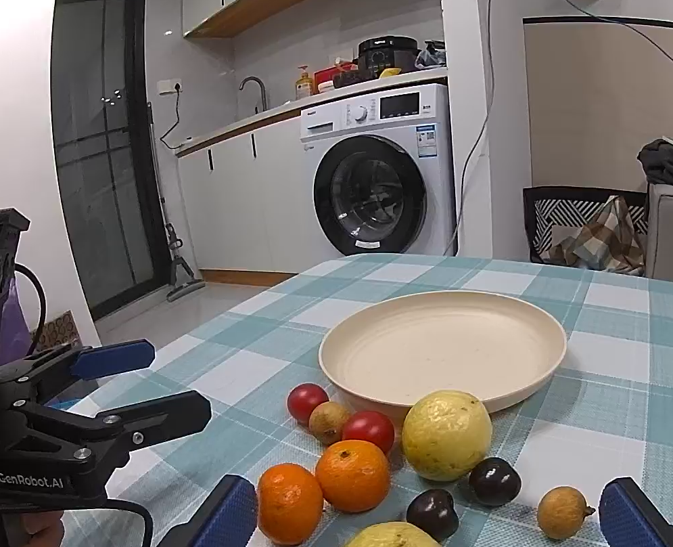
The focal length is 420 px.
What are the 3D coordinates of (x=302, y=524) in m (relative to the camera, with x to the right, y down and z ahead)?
(-0.021, 0.119, 0.174)

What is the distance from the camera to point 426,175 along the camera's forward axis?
1721 mm

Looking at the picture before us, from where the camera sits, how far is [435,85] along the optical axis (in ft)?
5.244

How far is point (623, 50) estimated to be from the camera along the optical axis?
1.522 metres

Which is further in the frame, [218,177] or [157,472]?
[218,177]

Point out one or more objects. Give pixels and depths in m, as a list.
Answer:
- plate [444,350]: 0.363 m
- longan [562,512]: 0.146 m
- plums [494,482]: 0.179 m
- oranges [352,475]: 0.193 m
- tomatoes [367,431]: 0.232 m

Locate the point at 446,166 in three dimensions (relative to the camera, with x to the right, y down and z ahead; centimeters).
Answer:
(44.1, -46.6, 168.8)

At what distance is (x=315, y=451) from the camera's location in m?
0.263

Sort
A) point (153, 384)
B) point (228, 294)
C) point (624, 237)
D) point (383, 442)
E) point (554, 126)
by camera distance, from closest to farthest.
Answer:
point (383, 442) → point (153, 384) → point (624, 237) → point (554, 126) → point (228, 294)

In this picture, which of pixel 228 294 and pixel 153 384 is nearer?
pixel 153 384

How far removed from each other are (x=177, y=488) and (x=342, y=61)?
9.018 ft

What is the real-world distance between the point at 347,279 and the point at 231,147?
2.152m

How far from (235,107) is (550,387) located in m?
3.432

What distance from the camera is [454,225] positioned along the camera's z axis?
5.685 feet

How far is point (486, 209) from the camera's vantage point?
63.90 inches

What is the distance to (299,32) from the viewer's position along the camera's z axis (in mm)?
2694

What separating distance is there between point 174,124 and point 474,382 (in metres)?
3.115

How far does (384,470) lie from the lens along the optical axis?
0.200m
